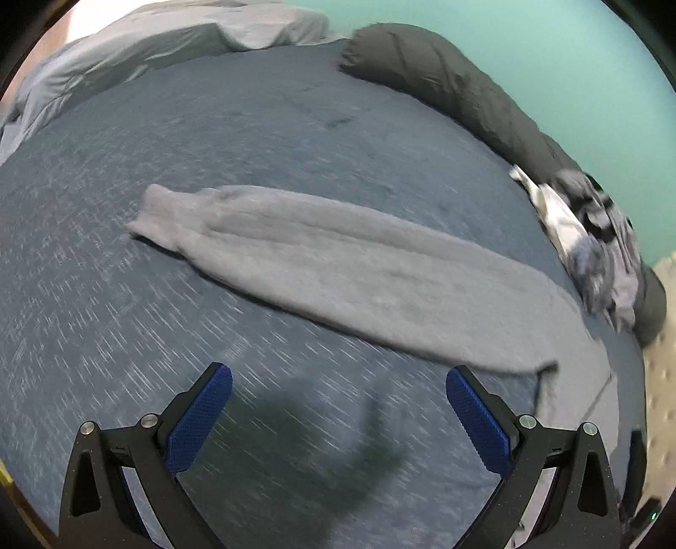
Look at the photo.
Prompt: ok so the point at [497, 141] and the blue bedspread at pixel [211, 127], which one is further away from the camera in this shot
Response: I think the point at [497, 141].

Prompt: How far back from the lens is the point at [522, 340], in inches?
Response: It's roughly 10.0 in from the lens.

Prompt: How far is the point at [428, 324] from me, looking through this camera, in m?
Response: 0.216 m, roughly.

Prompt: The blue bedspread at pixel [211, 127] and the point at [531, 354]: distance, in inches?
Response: Looks like 18.8 in.

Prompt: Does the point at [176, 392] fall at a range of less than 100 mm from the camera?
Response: no

